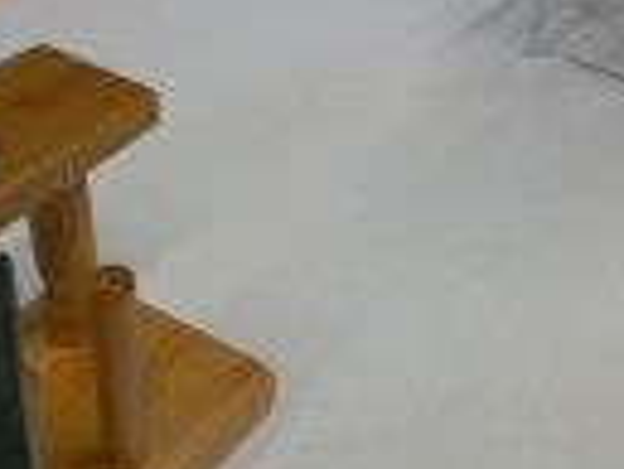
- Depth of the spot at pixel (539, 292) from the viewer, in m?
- 0.322 m
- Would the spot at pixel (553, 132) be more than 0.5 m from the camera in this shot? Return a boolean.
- false
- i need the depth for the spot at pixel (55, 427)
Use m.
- 0.254 m
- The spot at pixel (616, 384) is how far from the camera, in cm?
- 29.2 cm
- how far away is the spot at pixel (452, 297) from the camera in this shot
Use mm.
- 318 mm
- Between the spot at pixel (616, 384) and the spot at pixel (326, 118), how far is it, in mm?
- 155 mm
